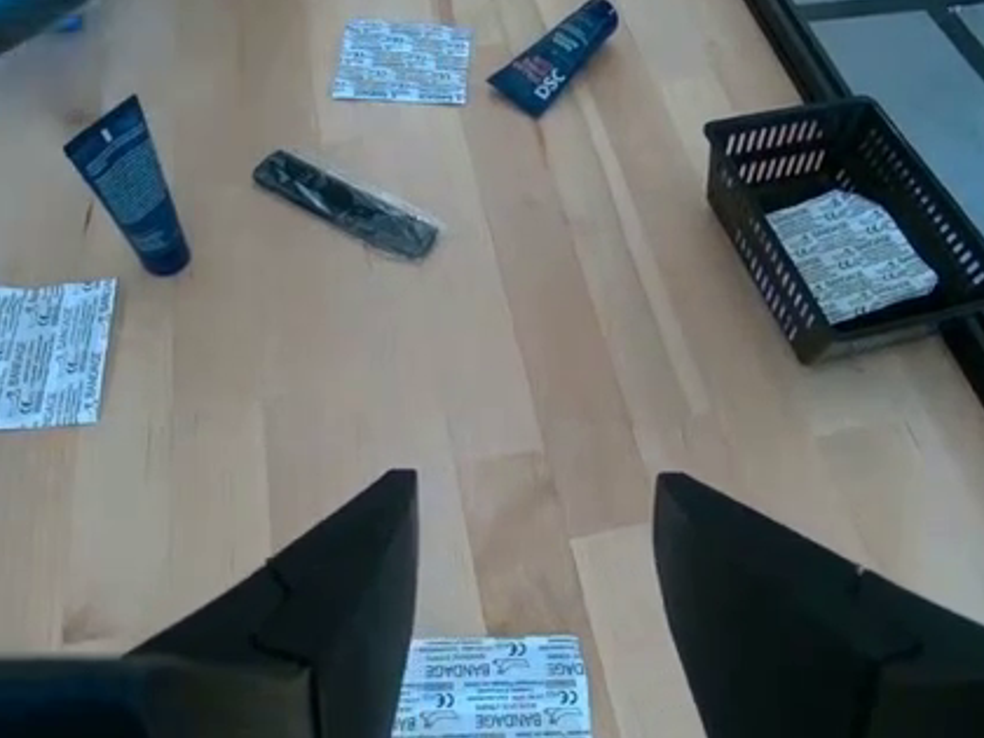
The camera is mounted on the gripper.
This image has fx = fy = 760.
Is the dark blue tube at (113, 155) less or more of a hazard to an arm working on the left side of the view than to one on the right?
Answer: more
Seen from the wrist camera, if a straight sideways move brings the gripper against the dark blue tube, which side of the dark blue tube, right or left, gets touched?
Answer: right
